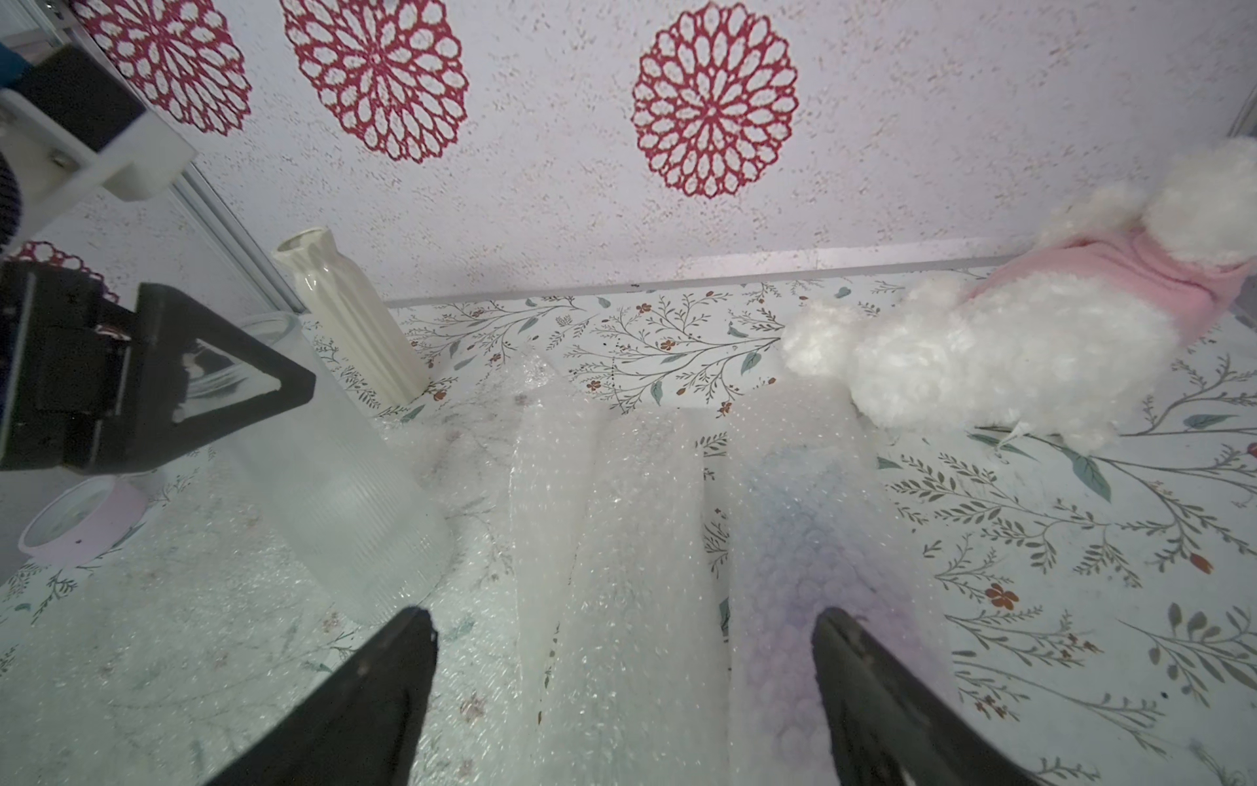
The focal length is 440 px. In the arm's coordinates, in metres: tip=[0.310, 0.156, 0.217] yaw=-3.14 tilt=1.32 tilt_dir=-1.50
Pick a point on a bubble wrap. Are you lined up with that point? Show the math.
Bubble wrap: pixel (822, 552)
Spot straight below the gripper: (704, 773)
Error right in the image ≈ 0.069 m
Error up in the image ≈ 0.072 m
Image right, in the arm's axes = (cos(yaw), sin(yaw)) = (cos(-3.14), sin(-3.14)) = (-1.000, -0.002)
Image up, in the arm's axes = (-sin(yaw), cos(yaw)) = (0.002, -1.000)
Move = error right * image right + error up * image up = 0.069 * (-1.000, -0.002) + 0.072 * (0.002, -1.000) = (-0.069, -0.072) m
Goal = tip + move = (0.310, 0.156) + (-0.069, -0.072) = (0.241, 0.084) m
Distance to move = sqrt((-0.069)^2 + (-0.072)^2) = 0.100 m
Lined up (within 0.02 m)? 0.100 >= 0.02, so no
